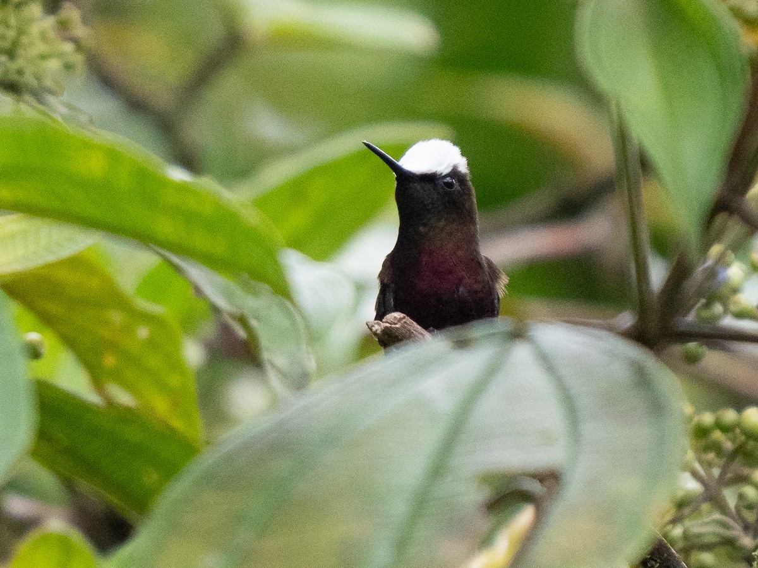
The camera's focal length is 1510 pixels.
Tell me how much more distant the green leaf located at (333, 186) is than the plant stem located at (636, 223).
Answer:
about 76mm
What's the range from the camera to the brown twig perch?
Answer:
about 260mm
How far from the green leaf located at (333, 186) is the plant stem located at (636, 223)?
Answer:
about 97mm
How much distance separates the camera from the hummingbird located at (436, 242)?
Answer:
about 349mm
How far from the camera would you say point (139, 206) is?
Answer:
about 237mm
For this image, determine the depth of point (90, 181).
Answer:
about 233mm
I want to know how far the hummingbird located at (436, 242) is from the brown twig perch located at (397, 329).
Answer:
about 92mm
What depth does the camera see point (122, 485) at?
Answer:
about 276mm
